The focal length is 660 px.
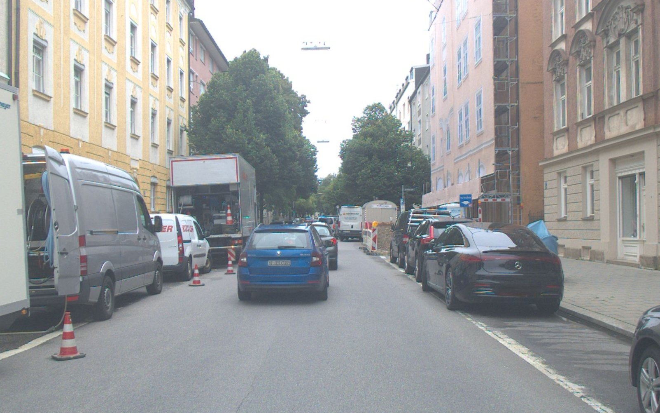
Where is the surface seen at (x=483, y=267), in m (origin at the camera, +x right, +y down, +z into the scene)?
(2.54, 0.96, 11.03)

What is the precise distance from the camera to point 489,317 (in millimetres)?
10963

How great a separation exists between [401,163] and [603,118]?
3652 centimetres

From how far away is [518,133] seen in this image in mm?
32154

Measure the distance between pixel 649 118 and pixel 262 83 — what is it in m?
27.9

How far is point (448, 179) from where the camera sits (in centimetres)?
3967

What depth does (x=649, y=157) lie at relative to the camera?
63.0 feet

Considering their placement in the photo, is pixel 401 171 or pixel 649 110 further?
pixel 401 171

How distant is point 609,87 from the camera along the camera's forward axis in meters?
21.8

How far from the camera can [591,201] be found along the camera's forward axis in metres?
24.2

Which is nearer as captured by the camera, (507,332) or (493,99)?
(507,332)

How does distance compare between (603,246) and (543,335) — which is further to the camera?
(603,246)

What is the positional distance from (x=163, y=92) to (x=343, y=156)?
75.1 ft

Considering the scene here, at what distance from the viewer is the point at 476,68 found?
34897 millimetres

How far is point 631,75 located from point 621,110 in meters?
1.05

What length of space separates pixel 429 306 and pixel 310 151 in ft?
140

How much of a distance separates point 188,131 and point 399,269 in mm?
25297

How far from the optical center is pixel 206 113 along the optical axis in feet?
141

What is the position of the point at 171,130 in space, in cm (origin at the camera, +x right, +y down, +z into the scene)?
(-1028, -465, 4278)

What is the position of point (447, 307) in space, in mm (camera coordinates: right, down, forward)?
(2163, 1765, 12269)

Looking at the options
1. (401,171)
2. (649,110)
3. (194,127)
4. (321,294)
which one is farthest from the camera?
(401,171)

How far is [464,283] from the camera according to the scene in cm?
1126

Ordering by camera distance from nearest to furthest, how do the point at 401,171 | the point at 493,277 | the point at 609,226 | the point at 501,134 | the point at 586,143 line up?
the point at 493,277, the point at 609,226, the point at 586,143, the point at 501,134, the point at 401,171
